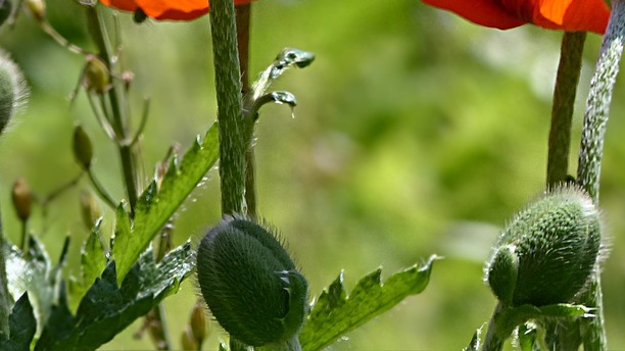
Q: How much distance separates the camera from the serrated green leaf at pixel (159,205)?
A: Close to 61.2 cm.
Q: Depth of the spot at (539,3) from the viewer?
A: Estimated at 62.3 cm.
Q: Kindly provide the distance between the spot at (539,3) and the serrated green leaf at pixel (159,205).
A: Straight line: 10.6 cm.
